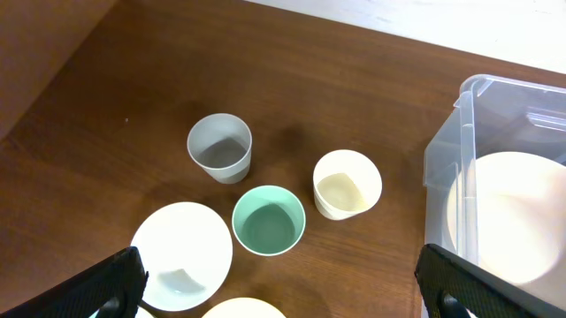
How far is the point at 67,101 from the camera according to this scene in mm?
479

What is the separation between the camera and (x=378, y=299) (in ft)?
1.159

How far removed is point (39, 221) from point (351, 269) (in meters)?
0.430

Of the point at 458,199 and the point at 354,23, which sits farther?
the point at 354,23

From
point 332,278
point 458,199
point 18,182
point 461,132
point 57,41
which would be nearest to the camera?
point 458,199

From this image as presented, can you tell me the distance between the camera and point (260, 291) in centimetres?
35.7

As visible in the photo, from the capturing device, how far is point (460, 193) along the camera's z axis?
10.60 inches

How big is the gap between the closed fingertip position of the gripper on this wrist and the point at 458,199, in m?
0.241

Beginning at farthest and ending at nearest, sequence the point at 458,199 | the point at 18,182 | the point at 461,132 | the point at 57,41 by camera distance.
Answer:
the point at 57,41 > the point at 18,182 > the point at 461,132 > the point at 458,199

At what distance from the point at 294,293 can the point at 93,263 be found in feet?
0.868

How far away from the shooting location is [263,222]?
1.258ft

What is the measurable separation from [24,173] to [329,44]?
53.6 centimetres

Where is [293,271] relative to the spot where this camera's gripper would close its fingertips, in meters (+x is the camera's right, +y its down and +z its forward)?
(0.013, 0.109, 0.272)

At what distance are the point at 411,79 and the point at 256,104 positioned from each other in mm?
272

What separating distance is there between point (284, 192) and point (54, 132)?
39.6cm

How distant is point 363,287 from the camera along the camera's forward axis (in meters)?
0.359

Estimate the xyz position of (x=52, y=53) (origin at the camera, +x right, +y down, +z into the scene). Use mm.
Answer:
(-399, -184, 489)

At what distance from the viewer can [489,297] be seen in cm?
6.4

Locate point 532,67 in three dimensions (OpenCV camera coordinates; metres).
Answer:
(0.445, -0.165, 0.508)

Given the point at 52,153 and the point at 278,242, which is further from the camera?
the point at 52,153

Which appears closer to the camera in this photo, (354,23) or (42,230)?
(42,230)

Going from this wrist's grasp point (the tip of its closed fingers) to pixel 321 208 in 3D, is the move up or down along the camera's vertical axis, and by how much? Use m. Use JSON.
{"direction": "down", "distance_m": 0.028}

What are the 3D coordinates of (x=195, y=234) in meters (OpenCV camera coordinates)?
(-0.116, 0.098, 0.376)

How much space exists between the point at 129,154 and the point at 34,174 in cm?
13.9

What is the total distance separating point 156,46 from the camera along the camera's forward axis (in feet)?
1.737

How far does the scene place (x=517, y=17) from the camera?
0.448m

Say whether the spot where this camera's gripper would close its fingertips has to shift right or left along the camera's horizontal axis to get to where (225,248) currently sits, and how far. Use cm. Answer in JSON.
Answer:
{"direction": "left", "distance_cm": 7.1}
